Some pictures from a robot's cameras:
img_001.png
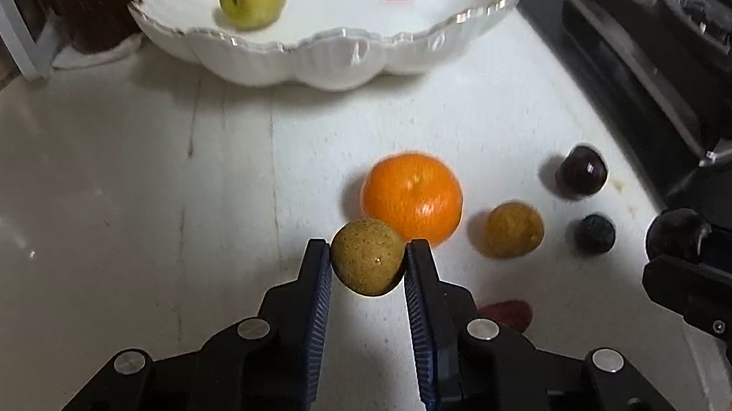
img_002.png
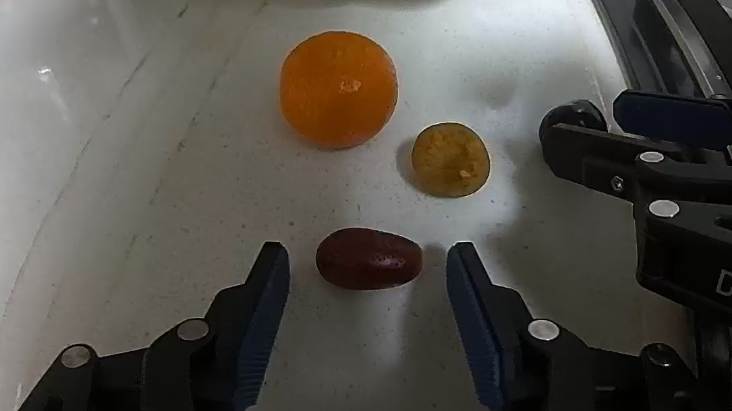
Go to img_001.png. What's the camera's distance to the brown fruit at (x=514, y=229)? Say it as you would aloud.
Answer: Seven inches
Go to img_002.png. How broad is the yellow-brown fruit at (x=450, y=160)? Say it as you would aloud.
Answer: One inch
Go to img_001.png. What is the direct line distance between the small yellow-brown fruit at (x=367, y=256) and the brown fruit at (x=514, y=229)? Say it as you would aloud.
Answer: Three inches
